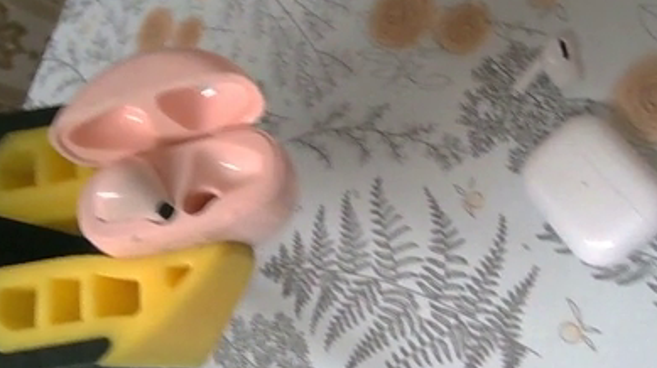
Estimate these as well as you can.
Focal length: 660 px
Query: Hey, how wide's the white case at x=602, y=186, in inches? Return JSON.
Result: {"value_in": 2.3}
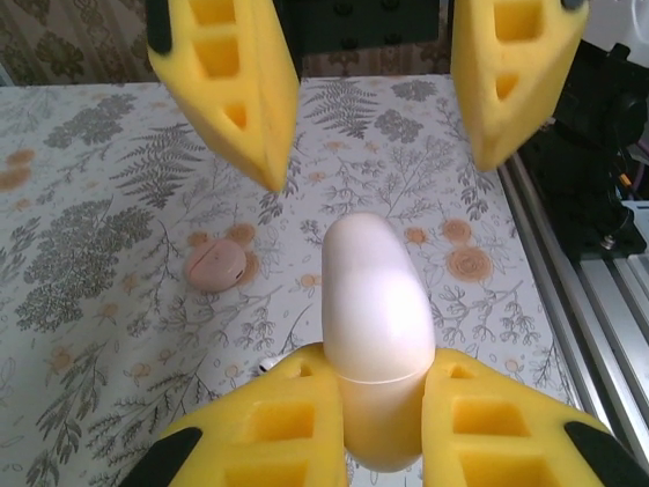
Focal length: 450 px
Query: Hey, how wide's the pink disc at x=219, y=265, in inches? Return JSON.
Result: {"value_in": 1.9}
